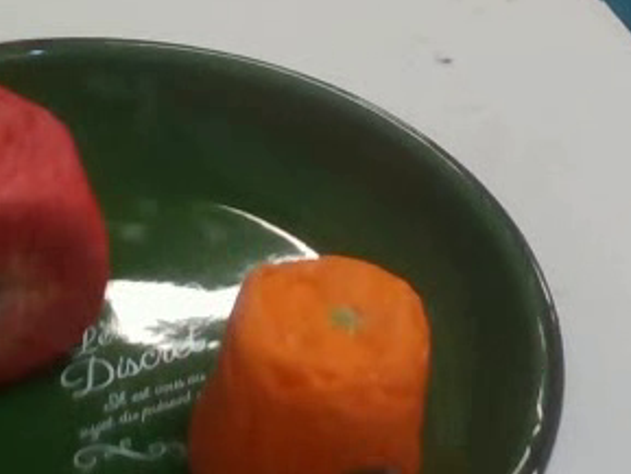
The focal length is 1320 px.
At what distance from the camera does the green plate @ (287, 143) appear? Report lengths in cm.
41.0 centimeters
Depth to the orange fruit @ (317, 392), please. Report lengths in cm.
29.5 centimeters
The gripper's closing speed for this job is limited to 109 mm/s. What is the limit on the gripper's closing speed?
The gripper's closing speed is limited to 109 mm/s.
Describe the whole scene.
A glossy dark green dish with a dark rim sits on a whitish surface. Inside it are a red rounded object, cut off by the left edge of the view, and an orange stubby object with a small greenish spot on top. Light reflects off the dish, and there is pale decorative lettering on its inside.
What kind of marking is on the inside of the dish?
Pale decorative lettering
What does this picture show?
A dark green dish on a pale surface holds a red rounded object and an orange object that looks like a piece of carrot.
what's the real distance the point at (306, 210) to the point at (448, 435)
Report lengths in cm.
9.6 centimeters
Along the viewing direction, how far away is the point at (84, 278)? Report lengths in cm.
33.3 centimeters
